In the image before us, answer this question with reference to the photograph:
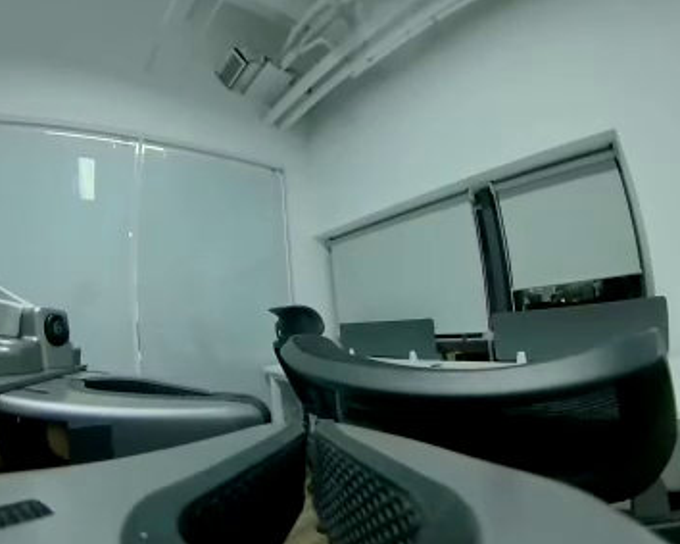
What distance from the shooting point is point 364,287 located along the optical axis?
2.227 meters

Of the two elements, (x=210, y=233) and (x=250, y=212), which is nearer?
(x=210, y=233)

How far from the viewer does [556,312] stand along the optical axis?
1.131 m

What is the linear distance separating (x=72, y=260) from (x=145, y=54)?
163.5 cm

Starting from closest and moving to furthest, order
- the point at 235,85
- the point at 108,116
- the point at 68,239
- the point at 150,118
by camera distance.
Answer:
1. the point at 68,239
2. the point at 108,116
3. the point at 150,118
4. the point at 235,85

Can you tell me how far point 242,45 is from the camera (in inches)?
86.59

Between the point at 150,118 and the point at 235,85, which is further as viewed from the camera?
the point at 235,85

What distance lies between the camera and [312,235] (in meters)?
2.443

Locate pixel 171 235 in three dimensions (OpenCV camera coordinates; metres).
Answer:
(-1.080, -0.243, 1.690)

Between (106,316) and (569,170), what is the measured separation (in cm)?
264.5

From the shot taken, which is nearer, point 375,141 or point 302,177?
point 375,141

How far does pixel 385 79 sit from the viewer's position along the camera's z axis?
1.928 meters

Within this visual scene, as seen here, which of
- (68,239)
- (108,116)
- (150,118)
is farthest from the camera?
(150,118)

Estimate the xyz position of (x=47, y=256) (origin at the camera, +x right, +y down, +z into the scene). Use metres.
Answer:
(-1.624, -0.101, 1.170)

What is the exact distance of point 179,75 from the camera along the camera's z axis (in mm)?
1813

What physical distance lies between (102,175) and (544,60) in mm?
2581

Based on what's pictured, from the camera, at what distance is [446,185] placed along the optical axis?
63.69 inches

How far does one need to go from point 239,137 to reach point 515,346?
2333 millimetres

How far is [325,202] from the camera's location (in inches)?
93.43

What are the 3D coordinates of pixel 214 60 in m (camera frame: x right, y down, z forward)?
(-1.030, -1.802, 2.018)

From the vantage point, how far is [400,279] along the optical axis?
78.31 inches

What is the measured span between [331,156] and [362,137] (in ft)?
1.140

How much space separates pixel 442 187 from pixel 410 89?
2.494ft
